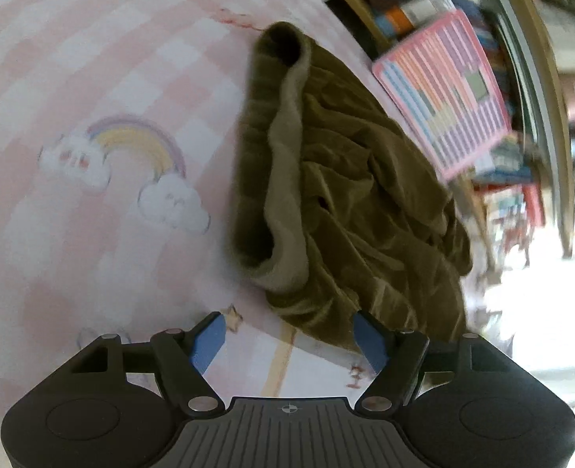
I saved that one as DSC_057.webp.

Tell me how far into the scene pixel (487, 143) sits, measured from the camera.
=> Around 20.1 in
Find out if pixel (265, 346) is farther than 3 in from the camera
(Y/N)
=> Y
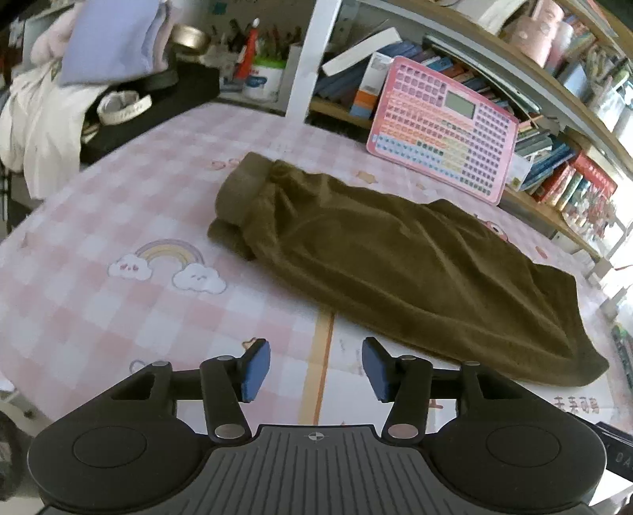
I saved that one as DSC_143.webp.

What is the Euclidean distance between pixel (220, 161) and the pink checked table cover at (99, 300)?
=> Around 9.7 in
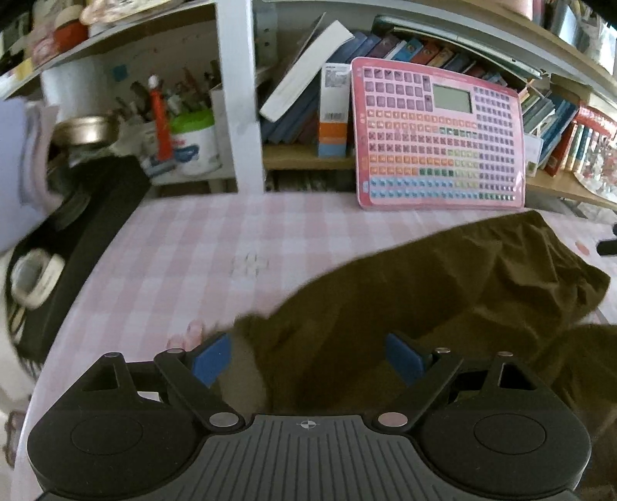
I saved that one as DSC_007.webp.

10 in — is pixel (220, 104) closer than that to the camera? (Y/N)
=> N
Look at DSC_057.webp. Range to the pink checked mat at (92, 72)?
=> Around 4.9 in
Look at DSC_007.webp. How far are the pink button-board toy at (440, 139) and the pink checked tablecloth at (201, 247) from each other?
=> Around 13.9 in
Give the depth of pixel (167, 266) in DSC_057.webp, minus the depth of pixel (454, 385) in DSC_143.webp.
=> 2.3 in
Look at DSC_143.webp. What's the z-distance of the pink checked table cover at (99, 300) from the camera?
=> Around 7.2 in
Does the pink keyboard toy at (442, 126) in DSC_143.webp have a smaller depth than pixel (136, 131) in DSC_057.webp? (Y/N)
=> N
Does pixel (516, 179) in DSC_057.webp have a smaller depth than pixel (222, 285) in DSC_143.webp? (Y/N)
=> N
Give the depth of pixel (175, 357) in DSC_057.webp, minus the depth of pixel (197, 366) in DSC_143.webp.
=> -3.9 in
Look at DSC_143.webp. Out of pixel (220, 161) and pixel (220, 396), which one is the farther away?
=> Pixel (220, 161)
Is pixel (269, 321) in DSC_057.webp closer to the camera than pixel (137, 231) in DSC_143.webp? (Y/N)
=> Y
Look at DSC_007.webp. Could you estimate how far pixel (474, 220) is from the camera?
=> Around 14.6 in
